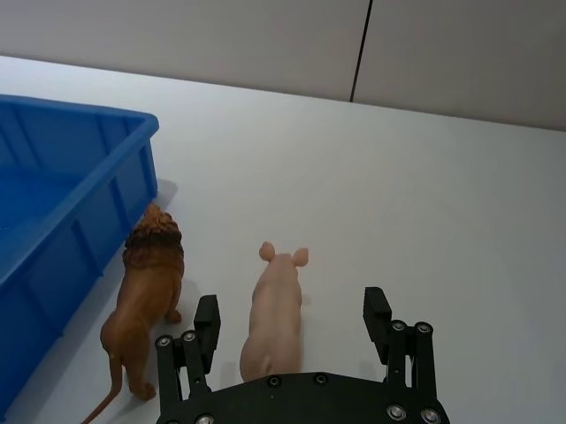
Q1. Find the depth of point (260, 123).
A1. 45.2 cm

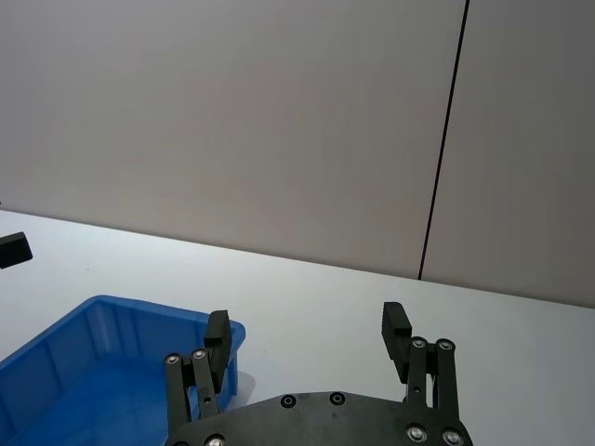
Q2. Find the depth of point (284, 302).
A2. 51.3 cm

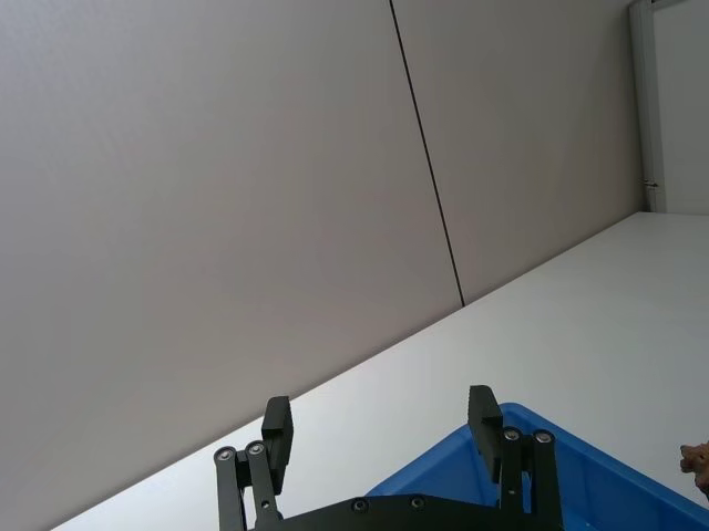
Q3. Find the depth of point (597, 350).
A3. 48.1 cm

